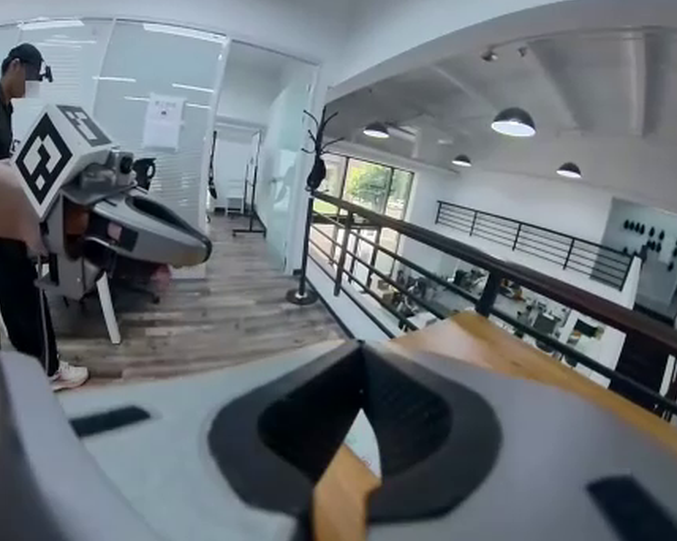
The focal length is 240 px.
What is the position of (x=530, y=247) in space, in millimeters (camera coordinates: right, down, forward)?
(4918, -411, 5003)

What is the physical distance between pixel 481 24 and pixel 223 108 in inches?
171.67

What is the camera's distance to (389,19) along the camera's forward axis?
46.87 inches

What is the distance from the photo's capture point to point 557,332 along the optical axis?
4.99 m

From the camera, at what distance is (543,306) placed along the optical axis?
5405 mm

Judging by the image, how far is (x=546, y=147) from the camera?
12.932 ft

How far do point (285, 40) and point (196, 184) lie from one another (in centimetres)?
158.8

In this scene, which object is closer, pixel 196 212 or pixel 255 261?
pixel 196 212

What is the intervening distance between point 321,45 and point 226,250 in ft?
8.85

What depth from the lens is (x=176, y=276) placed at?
2.22 m

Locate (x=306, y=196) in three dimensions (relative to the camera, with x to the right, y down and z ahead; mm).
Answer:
(-355, -768, 2442)

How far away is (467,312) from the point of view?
90.2 centimetres

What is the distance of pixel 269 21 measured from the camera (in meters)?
1.44

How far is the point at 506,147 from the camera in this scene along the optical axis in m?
4.77

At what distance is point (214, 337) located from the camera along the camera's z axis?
168.5 centimetres

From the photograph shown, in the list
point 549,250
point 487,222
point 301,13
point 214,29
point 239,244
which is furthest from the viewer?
point 487,222

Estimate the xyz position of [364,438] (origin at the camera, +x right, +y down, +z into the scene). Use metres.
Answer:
(0.040, 0.305, 0.398)

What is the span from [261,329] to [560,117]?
6.28m

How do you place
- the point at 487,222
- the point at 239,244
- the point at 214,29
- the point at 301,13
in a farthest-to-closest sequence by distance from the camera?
the point at 487,222, the point at 239,244, the point at 301,13, the point at 214,29

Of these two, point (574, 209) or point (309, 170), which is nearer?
point (309, 170)

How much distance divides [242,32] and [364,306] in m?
2.66

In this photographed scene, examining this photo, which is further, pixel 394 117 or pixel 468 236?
pixel 468 236

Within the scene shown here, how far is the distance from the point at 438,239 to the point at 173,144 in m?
2.24
